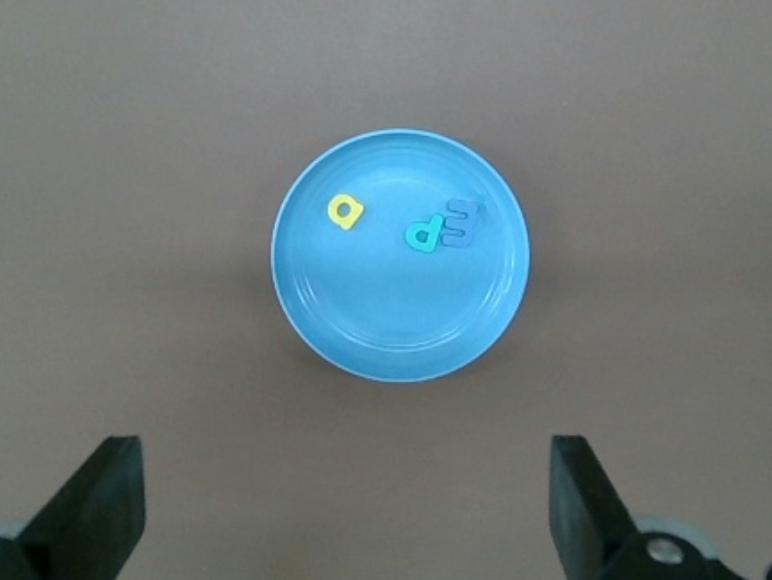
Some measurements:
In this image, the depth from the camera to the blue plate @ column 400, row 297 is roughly 55.3 cm.
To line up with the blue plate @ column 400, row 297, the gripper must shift right.
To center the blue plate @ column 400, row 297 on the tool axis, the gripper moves 1.6 cm right and 5.7 cm down.
